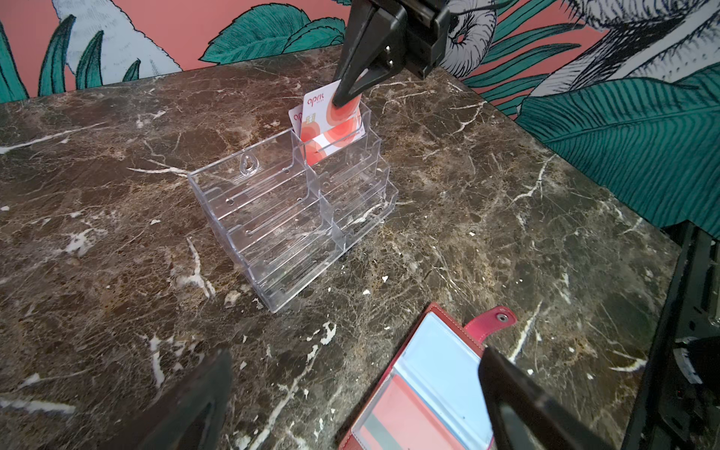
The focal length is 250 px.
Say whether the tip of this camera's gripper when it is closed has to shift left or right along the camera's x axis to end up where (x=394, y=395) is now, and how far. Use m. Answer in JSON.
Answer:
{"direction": "right", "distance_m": 0.038}

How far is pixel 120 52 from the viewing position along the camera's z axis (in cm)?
38.4

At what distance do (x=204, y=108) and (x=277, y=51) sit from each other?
0.24 metres

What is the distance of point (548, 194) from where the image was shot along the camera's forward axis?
1.416 ft

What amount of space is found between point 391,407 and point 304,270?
14.4cm

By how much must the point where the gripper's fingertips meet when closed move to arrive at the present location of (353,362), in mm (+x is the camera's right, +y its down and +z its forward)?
(2, 78, 146)

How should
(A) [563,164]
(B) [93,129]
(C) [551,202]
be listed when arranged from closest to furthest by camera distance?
(B) [93,129] → (C) [551,202] → (A) [563,164]

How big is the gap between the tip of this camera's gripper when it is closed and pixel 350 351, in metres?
0.17

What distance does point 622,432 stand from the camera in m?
0.25

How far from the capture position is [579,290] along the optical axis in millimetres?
336

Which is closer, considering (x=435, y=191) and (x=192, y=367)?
(x=192, y=367)

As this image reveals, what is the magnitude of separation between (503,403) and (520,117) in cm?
68.5

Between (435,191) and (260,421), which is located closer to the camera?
(260,421)

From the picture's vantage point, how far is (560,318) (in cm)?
30.8

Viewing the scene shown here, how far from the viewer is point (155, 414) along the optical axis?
65mm

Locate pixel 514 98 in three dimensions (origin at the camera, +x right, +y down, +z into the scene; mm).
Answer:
(382, -262, 594)

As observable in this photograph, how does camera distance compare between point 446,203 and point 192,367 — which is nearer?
point 192,367

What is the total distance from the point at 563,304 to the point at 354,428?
0.29 metres

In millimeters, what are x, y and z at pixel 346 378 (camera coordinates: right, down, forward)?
(-6, 139, 232)

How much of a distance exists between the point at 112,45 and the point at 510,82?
756mm

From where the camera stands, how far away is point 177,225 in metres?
0.28

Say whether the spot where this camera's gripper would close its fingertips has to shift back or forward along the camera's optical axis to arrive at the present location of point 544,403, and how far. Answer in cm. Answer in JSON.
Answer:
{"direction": "back", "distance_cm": 2.8}

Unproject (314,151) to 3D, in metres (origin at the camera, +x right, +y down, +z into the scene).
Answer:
(-0.040, -0.065, 0.268)

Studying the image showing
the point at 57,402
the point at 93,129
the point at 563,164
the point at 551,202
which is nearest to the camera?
the point at 57,402

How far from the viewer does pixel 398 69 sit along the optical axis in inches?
9.98

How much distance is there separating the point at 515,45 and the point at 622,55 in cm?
18.2

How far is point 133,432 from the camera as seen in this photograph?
0.199 feet
